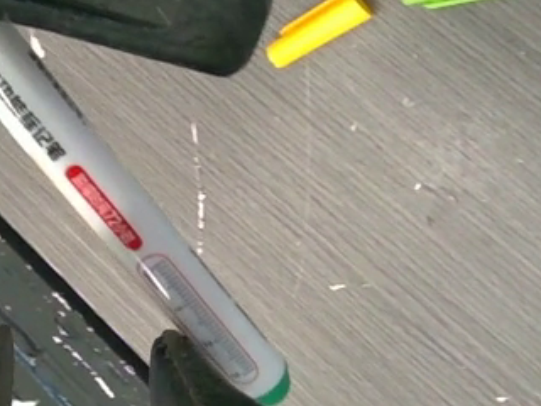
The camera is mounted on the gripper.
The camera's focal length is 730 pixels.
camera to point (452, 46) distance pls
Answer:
296 mm
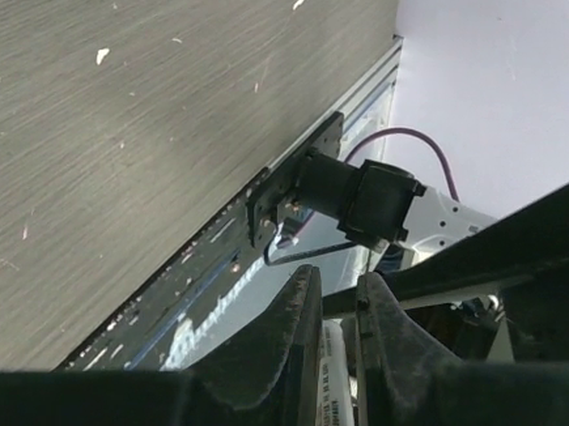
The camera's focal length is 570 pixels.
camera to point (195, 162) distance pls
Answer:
450 mm
